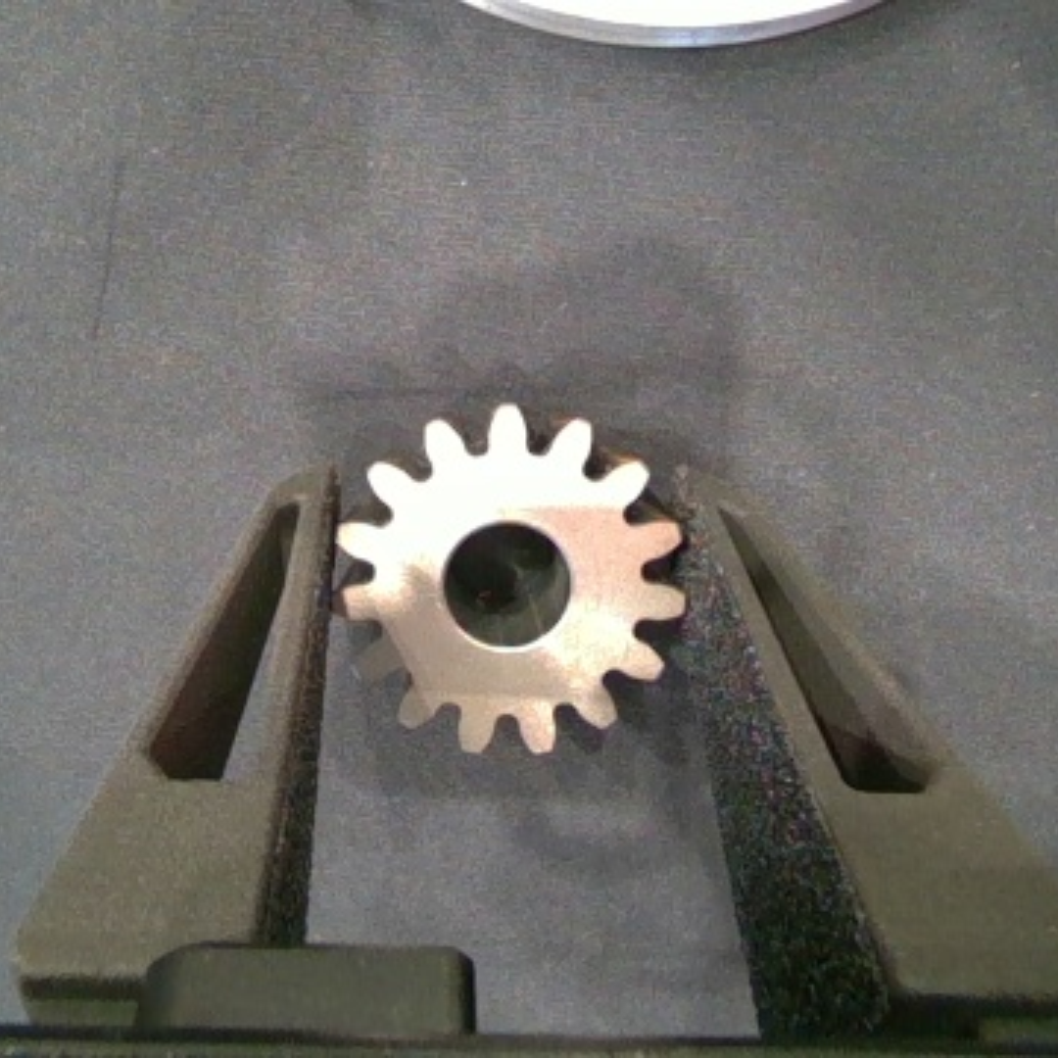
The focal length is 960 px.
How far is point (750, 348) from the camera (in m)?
0.131
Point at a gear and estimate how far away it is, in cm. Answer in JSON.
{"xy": [509, 598], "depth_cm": 12.7}
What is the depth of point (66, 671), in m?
0.141
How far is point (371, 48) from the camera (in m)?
0.126
